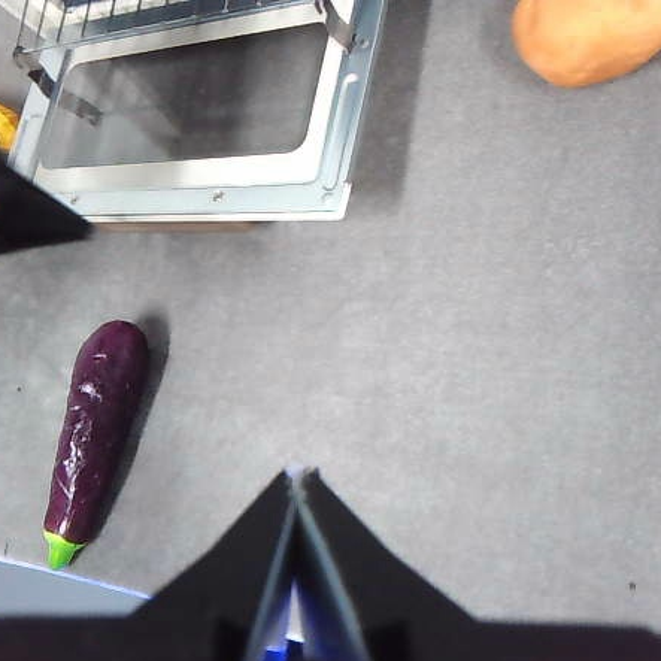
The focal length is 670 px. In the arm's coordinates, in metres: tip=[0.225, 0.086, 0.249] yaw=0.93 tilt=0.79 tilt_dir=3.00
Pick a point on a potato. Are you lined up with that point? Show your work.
Potato: at (605, 33)
Where the gripper would land if it went straight down: (506, 539)
Error right in the picture ≈ 0.075 m
Error up in the picture ≈ 0.233 m
Picture right, in the arm's axes = (cos(yaw), sin(yaw)) = (cos(0.93), sin(0.93)) = (0.598, 0.802)
Picture up, in the arm's axes = (-sin(yaw), cos(yaw)) = (-0.802, 0.598)
Move = error right · picture right + error up · picture up = 0.075 · (0.598, 0.802) + 0.233 · (-0.802, 0.598) = (-0.142, 0.199) m
Goal = tip + move = (0.225, 0.086) + (-0.142, 0.199) = (0.083, 0.285) m
Length of the move = √((-0.142)² + 0.199²) = 0.244 m
Lined up (within 0.02 m)? 0.244 ≥ 0.02, so no
